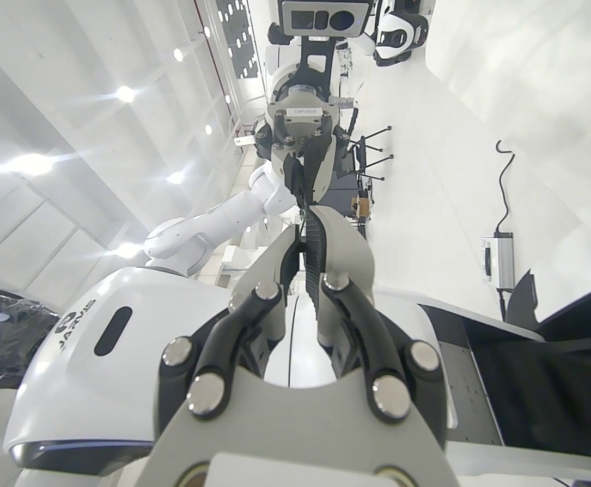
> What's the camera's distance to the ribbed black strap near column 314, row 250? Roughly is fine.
That's 11 centimeters.
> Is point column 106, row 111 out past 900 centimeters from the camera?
No.
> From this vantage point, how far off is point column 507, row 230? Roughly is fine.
Approximately 118 centimeters.
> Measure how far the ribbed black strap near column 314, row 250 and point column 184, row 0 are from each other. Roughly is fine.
About 795 centimeters.
